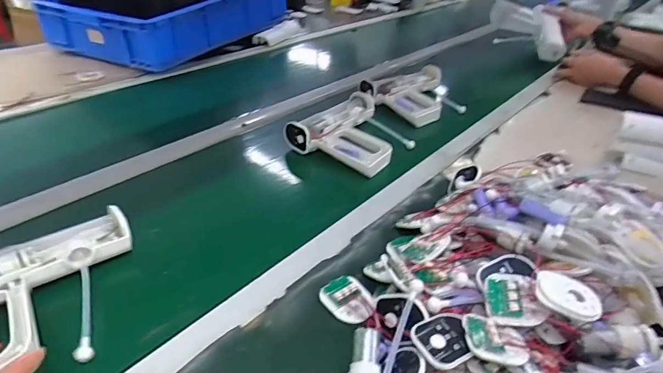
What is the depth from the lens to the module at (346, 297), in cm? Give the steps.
Opposite edges: (330, 281), (367, 319)
Physical span across the line of sight ≈ 5.8 cm
Span in the image = √((367 − 330)² + (319 − 281)²) = 53 px
Focal length ≈ 420 px
Depth = focal length × physical span ÷ span in the image = 420 × 5.8 ÷ 53 = 46.0 cm
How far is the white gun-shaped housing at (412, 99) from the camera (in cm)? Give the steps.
Opposite edges: (358, 87), (465, 110)
Physical span across the line of sight ≈ 23.7 cm
Span in the image = √((465 − 358)² + (110 − 87)²) = 109 px
Depth = focal length × physical span ÷ span in the image = 420 × 23.7 ÷ 109 = 91.3 cm
